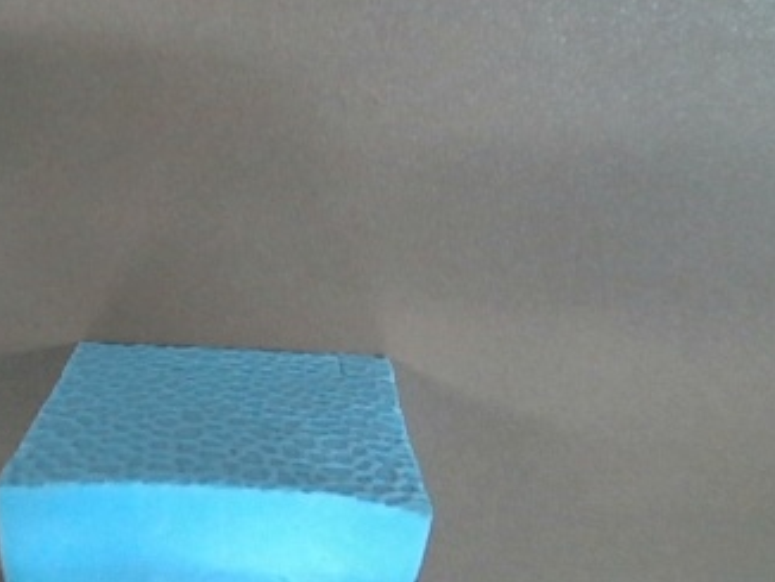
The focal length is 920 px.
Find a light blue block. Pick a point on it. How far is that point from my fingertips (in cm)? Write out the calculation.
Where the fingertips would meet: pixel (216, 578), depth ≈ 16.4 cm
Light blue block: pixel (215, 511), depth ≈ 11.9 cm
Forward = object depth - fingertip depth = 11.9 - 16.4 = -4.5 cm
Right of the fingertips ≈ 0.3 cm
Down from the fingertips ≈ -2.5 cm
Straight-line distance = √(forward² + right² + down²) = √((-4.5)² + 0.3² + (-2.5)²) = 5.2 cm
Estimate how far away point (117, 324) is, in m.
0.18
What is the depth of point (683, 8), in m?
0.16
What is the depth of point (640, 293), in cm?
17.4
